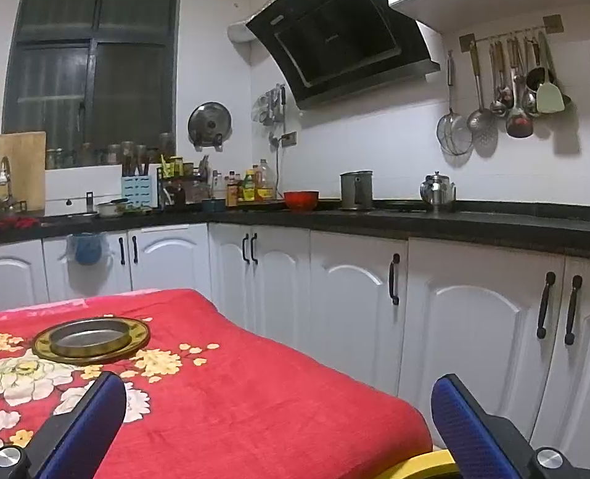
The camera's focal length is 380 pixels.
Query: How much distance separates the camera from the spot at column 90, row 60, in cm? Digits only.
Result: 205.4
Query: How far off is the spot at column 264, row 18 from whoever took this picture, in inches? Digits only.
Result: 66.8
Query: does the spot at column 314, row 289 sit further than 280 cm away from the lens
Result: nope
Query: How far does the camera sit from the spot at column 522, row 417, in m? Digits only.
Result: 0.624
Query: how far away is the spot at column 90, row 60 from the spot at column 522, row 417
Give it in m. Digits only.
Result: 2.810
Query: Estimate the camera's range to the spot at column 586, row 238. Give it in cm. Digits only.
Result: 51.2
